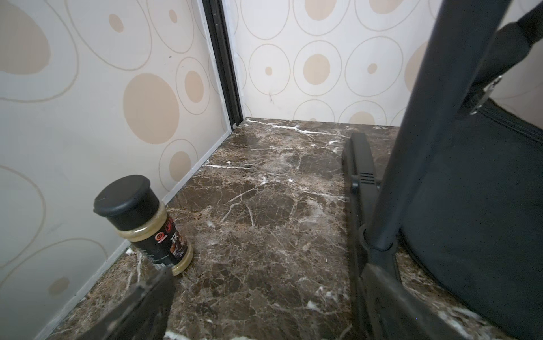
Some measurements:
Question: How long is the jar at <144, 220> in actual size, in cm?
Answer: It's about 10.8 cm long.

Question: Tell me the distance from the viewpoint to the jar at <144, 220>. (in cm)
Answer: It's 15.9 cm away.

